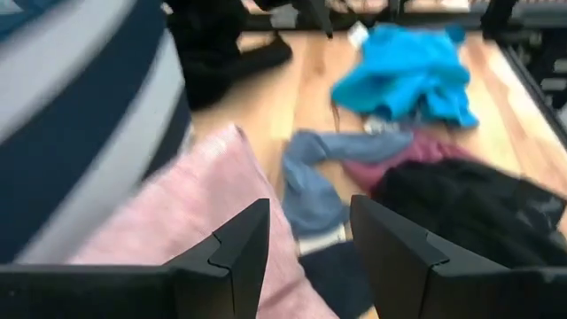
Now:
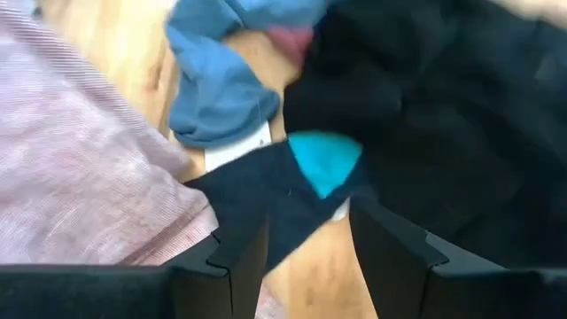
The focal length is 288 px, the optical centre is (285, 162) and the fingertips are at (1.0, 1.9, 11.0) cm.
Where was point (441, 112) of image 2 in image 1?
[458, 230]
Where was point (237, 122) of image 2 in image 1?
[326, 223]
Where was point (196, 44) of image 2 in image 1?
[299, 168]
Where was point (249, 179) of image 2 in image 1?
[332, 264]
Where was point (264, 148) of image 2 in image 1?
[343, 243]
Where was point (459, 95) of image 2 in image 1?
[469, 225]
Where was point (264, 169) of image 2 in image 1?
[342, 258]
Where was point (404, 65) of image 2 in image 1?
[436, 206]
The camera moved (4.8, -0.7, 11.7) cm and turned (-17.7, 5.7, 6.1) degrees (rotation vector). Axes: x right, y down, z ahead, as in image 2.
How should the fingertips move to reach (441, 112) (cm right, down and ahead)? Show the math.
Match in image 1: (458, 230)
Lens distortion: small, but the point shifts too little to triangulate reliably
Estimated depth ~ 13.6 cm
Right of the camera = (x - centre x) * depth / focal length = (441 - 285) * 13.6 / 288 = 7.4 cm
Down from the camera = (y - centre y) * depth / focal length = (112 - 162) * 13.6 / 288 = -2.4 cm
Offset = (right, down, depth) - fingertips = (7.4, -2.4, 13.6) - (1.0, 1.9, 11.0) = (6.4, -4.3, 2.6) cm
If I closed now, would that point be between the fingertips? no
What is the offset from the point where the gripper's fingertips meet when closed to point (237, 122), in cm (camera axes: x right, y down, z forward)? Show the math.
Match in image 1: (326, 223)
Lens distortion: small
Without the rotation = (326, 223) rotated by (17.7, -5.7, -6.1) degrees = (298, 130)
Disparity in x = 298 - 237 = 61 px
Pixels from centre = 298 - 285 = 13 px
Depth = (focal length * move right - pixels from centre * move ahead) / disparity = (288 * 4.8 - 13 * 11.7) / 61 = (1382.4 - 152.1) / 61 = 1230.3 / 61 = 20.2 cm
Right of the camera = (x - centre x) * depth / focal length = (237 - 285) * 20.2 / 288 = -3.4 cm
Down from the camera = (y - centre y) * depth / focal length = (122 - 162) * 20.2 / 288 = -2.8 cm
Offset = (right, down, depth) - fingertips = (-3.4, -2.8, 20.2) - (1.0, 1.9, 11.0) = (-4.4, -4.7, 9.2) cm
If I closed now, would that point be between the fingertips? no
